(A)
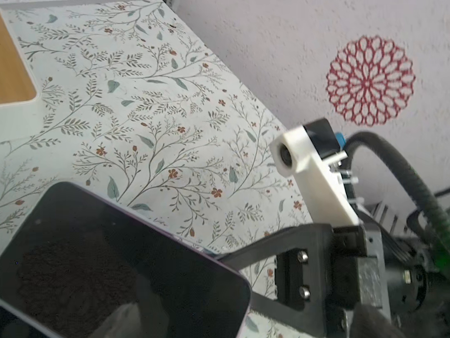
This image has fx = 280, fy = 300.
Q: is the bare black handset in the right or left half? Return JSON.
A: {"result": "left"}
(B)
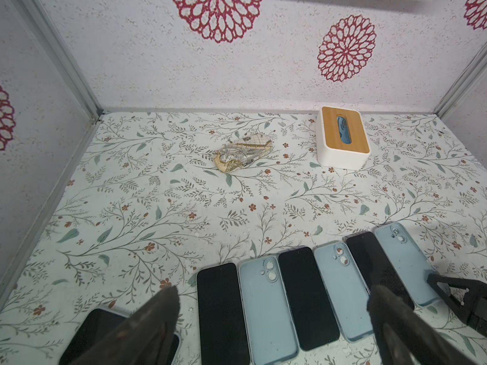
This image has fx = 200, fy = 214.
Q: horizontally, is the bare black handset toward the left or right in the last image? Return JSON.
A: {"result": "right"}
